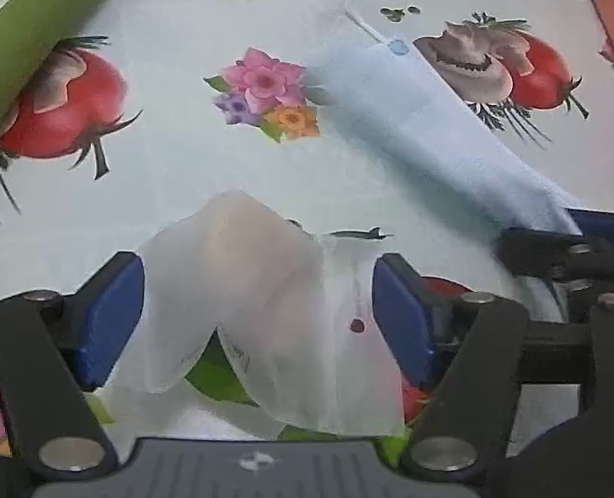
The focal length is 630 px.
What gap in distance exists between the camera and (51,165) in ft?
0.75

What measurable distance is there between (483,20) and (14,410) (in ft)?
1.13

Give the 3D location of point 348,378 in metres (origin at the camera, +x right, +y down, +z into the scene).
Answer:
(0.014, 0.044, 0.210)

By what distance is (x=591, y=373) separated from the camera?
0.08 meters

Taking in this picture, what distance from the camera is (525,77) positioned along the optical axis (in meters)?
0.33

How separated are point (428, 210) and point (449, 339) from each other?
16.1cm

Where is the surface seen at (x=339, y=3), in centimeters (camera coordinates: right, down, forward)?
(1.9, -13.1, 32.0)

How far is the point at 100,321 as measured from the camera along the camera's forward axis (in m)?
0.10

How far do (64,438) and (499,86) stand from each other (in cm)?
30.1

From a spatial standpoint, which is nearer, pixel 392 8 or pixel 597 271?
pixel 597 271

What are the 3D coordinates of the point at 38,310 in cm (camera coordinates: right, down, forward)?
(-4.2, 1.1, 9.4)

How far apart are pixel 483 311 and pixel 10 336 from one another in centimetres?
7.4

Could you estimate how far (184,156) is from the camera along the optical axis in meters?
0.24

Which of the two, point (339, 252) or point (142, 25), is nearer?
point (339, 252)

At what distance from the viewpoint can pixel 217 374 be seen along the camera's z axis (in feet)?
0.67

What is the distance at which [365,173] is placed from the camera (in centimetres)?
26.3

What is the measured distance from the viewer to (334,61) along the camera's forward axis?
278 millimetres

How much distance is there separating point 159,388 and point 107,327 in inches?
3.01

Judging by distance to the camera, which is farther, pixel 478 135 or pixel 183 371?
pixel 478 135

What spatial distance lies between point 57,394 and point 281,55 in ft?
0.80

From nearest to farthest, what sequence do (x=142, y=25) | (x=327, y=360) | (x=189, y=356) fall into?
(x=189, y=356) < (x=327, y=360) < (x=142, y=25)

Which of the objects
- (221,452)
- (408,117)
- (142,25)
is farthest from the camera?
(142,25)

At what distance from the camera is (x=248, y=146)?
0.26 m
